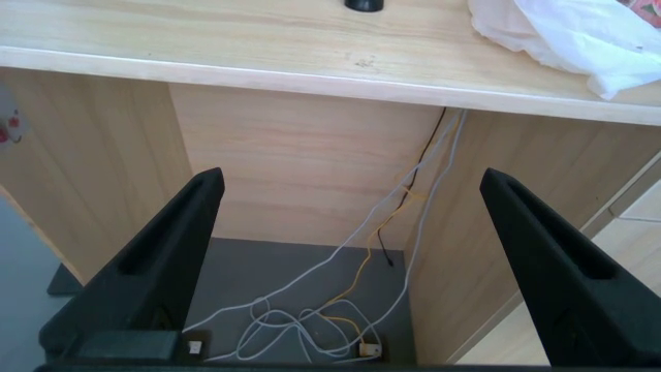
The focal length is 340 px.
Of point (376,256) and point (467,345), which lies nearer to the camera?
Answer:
Point (467,345)
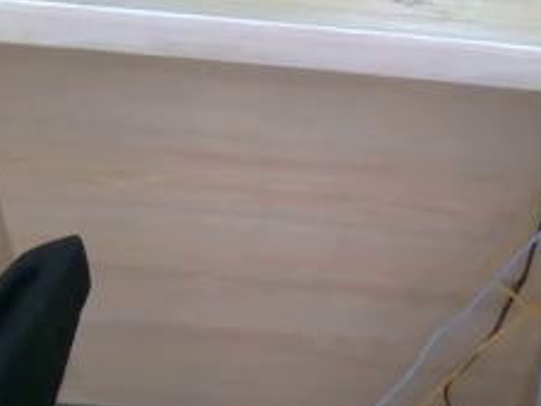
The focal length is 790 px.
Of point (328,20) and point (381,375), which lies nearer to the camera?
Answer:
Point (328,20)
